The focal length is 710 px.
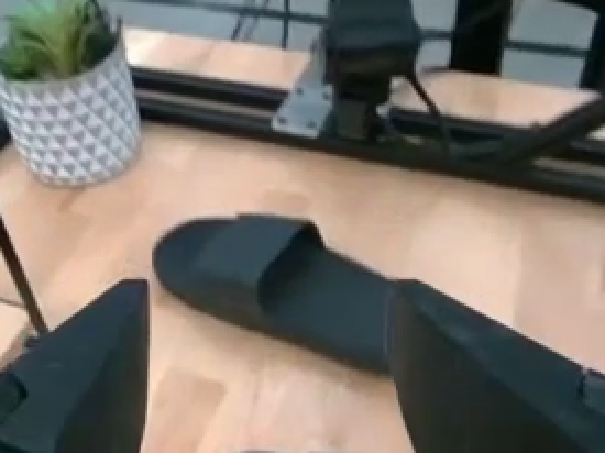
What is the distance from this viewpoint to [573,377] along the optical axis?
0.08 metres

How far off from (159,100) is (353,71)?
0.793 ft

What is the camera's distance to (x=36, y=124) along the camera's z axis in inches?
25.29

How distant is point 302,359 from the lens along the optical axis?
0.56 metres

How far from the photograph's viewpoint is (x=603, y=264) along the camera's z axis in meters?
0.63

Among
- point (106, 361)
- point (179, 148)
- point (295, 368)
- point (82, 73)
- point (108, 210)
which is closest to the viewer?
point (106, 361)

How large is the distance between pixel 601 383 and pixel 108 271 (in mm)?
582

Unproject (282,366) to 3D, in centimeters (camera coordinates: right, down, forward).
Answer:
(-1.7, 10.7, 55.5)

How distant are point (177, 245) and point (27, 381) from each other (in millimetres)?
540

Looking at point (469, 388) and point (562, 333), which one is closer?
point (469, 388)

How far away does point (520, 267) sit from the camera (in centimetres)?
62.9

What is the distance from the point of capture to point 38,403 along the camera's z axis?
0.07m

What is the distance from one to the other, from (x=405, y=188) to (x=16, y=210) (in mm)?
382

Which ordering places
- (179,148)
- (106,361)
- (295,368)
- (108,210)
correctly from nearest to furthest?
(106,361), (295,368), (108,210), (179,148)

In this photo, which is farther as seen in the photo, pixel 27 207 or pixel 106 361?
pixel 27 207

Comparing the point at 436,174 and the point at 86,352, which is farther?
the point at 436,174

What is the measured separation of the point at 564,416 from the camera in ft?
0.23

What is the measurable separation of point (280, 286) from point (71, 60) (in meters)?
0.28

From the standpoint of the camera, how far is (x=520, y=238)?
2.149 feet

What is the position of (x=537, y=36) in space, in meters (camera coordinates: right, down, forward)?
(0.753, -0.620, 2.392)

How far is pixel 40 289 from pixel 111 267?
0.211 feet

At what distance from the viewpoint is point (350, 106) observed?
71.6 cm

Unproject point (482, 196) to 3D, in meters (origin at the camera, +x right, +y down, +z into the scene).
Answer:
(0.165, -0.029, 0.692)
